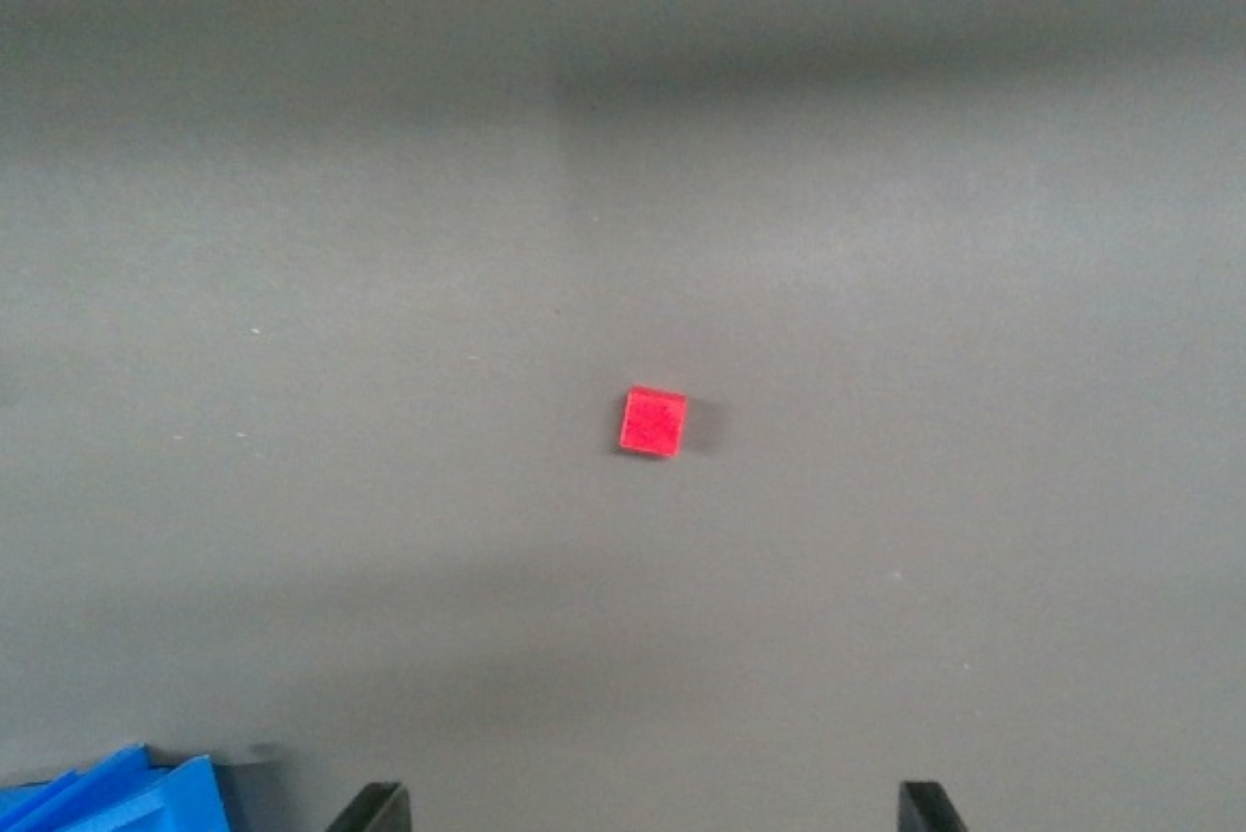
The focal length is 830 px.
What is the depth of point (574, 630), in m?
0.582
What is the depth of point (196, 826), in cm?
55.5
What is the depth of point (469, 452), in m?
0.554
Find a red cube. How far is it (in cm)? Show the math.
Position in the image: (656, 413)
Edges: (647, 452), (659, 393)
Size in pixels = sqrt((659 - 647)^2 + (452 - 393)^2) = 60 px
Actual size: about 3.9 cm
Distance from the camera = focal length * actual size / size in pixels = 830 * 3.9 / 60 = 54.0 cm
